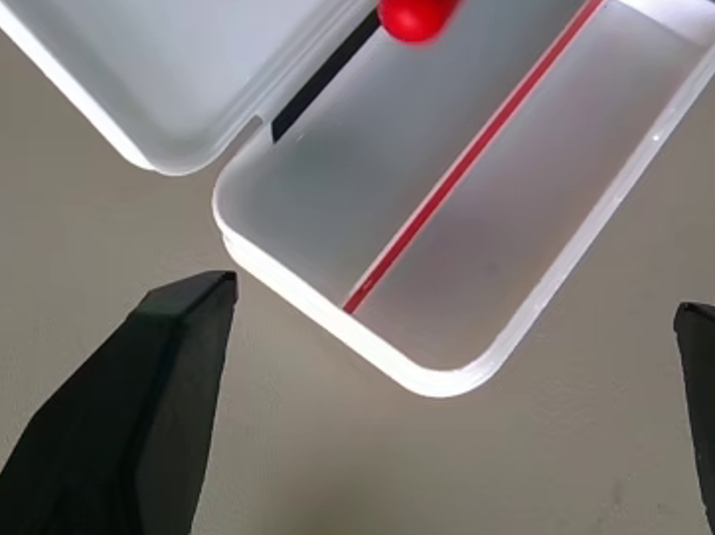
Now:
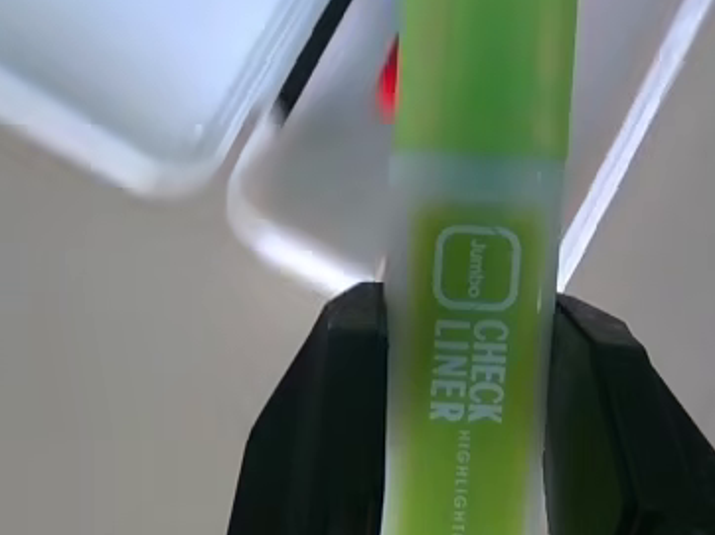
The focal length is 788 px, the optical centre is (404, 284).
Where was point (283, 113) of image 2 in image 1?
[273, 137]
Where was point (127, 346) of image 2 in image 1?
[63, 330]
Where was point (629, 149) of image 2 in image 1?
[587, 235]
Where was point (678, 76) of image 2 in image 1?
[634, 182]
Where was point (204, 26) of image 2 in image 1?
[221, 38]
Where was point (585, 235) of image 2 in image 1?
[537, 304]
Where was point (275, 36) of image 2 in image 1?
[281, 64]
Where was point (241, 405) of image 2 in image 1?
hidden
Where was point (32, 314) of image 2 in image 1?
out of view
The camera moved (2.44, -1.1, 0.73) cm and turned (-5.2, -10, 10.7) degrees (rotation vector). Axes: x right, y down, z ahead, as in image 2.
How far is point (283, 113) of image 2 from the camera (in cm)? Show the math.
In image 1: (273, 137)
Lens distortion: small
Without the rotation = (273, 137) rotated by (5.2, 10, -10.7) degrees = (378, 79)
Disparity in x = 378 - 283 = 95 px
Pixels from centre = 378 - 404 = -26 px
Depth = (focal length × move right - pixels from centre × move ahead) / disparity = (788 × 2.44 - (-26) × 0.73) / 95 = (1922.72 - (-18.98)) / 95 = 1941.7 / 95 = 20.4 cm
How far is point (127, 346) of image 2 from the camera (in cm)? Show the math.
In image 1: (63, 330)
Lens distortion: small
Without the rotation = (63, 330) rotated by (5.2, 10, -10.7) degrees = (224, 305)
Disparity in x = 224 - 127 = 97 px
Pixels from centre = 224 - 404 = -180 px
Depth = (focal length × move right - pixels from centre × move ahead) / disparity = (788 × 2.44 - (-180) × 0.73) / 97 = (1922.72 - (-131.4)) / 97 = 2054.12 / 97 = 21.2 cm
